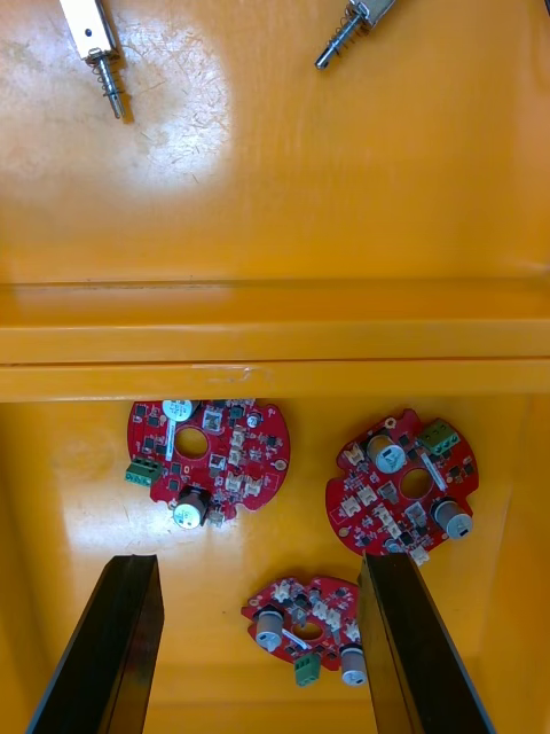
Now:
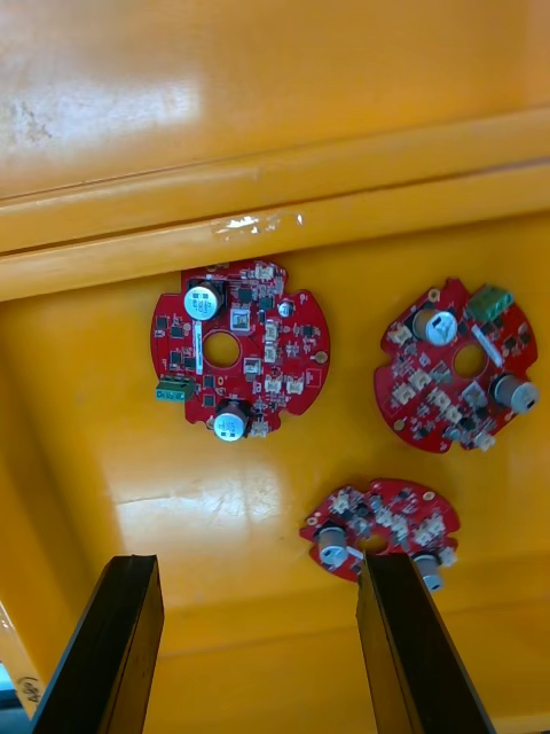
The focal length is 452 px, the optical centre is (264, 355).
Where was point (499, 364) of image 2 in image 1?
[442, 488]
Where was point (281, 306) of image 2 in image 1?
[250, 418]
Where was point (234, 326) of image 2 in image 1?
[206, 425]
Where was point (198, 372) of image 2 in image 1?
[168, 458]
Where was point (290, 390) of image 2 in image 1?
[248, 491]
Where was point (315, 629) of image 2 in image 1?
[244, 699]
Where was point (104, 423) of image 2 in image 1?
[74, 488]
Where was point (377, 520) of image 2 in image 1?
[314, 612]
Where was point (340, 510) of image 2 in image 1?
[280, 599]
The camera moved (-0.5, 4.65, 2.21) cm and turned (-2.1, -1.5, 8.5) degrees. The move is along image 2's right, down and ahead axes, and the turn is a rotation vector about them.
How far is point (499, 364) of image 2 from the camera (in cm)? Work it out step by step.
Same point in image 1: (442, 488)
Lens distortion: small
Without the rotation = (442, 488) rotated by (2.1, 1.5, -8.5) degrees = (471, 443)
Shift in y = 443 − 364 = 79 px
Pixels from centre = 443 − 355 = 88 px
Depth = (focal length × move down − pixels from centre × move ahead) / shift = (452 × 4.65 − 88 × 2.21) / 79 = (2101.8 − 194.48) / 79 = 1907.32 / 79 = 24.1 cm
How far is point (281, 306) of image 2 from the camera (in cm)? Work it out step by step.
Same point in image 1: (250, 418)
Lens distortion: small
Without the rotation = (250, 418) rotated by (2.1, 1.5, -8.5) degrees = (270, 402)
Shift in y = 402 − 306 = 96 px
Pixels from centre = 402 − 355 = 47 px
Depth = (focal length × move down − pixels from centre × move ahead) / shift = (452 × 4.65 − 47 × 2.21) / 96 = (2101.8 − 103.87) / 96 = 1997.93 / 96 = 20.8 cm
